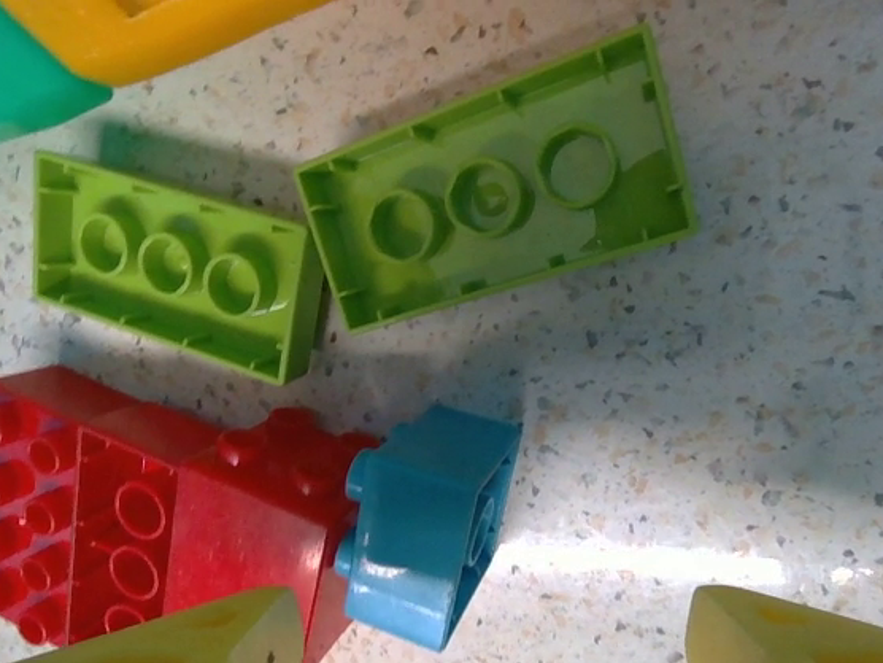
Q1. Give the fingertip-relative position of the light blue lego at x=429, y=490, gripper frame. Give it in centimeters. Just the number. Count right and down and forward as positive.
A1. -1.0, -1.3, 1.4

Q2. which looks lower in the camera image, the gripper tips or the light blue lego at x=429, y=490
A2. the gripper tips

